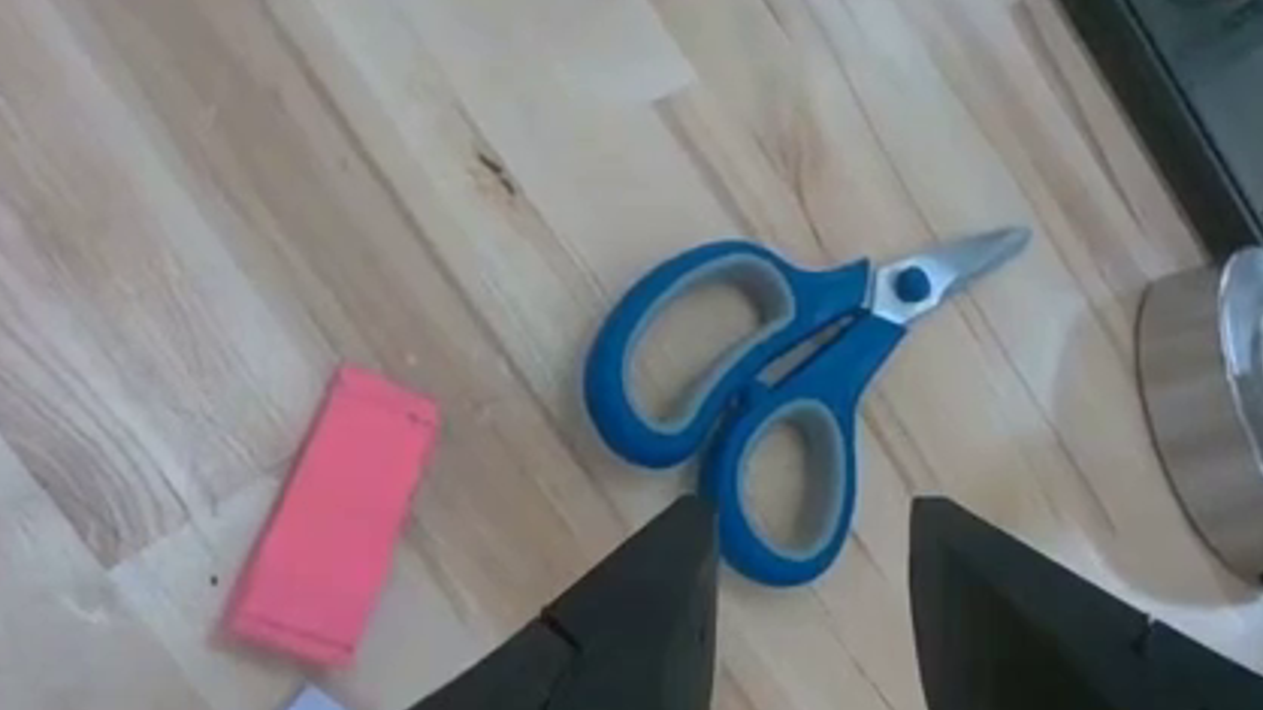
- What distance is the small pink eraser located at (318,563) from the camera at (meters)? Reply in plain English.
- From the viewpoint of this photo, the small pink eraser located at (318,563) is 0.156 m away.
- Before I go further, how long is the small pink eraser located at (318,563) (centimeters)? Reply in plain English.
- The estimated length of the small pink eraser located at (318,563) is 4.7 cm.
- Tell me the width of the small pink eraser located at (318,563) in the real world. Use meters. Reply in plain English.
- The small pink eraser located at (318,563) measures 0.020 m across.
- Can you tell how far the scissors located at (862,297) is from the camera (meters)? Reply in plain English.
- Along the camera's viewing axis, the scissors located at (862,297) is 0.257 m out.
